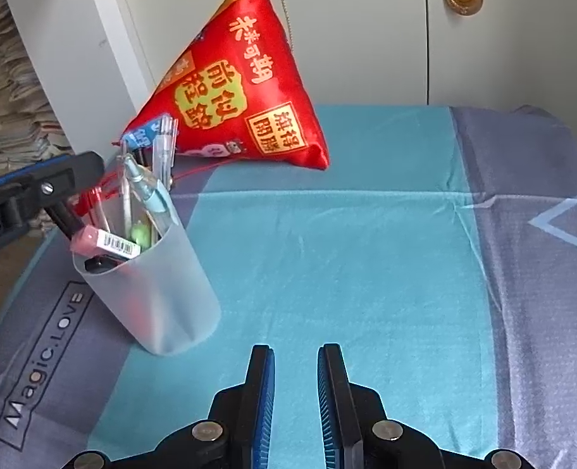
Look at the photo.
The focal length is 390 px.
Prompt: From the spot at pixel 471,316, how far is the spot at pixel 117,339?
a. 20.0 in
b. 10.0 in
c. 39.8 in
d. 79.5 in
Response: b

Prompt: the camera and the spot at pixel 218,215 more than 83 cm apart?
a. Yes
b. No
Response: b

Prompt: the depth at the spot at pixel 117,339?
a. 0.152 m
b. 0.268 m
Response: b

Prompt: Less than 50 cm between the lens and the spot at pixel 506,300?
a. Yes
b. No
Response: a

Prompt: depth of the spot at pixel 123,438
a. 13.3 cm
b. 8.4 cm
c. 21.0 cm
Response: c

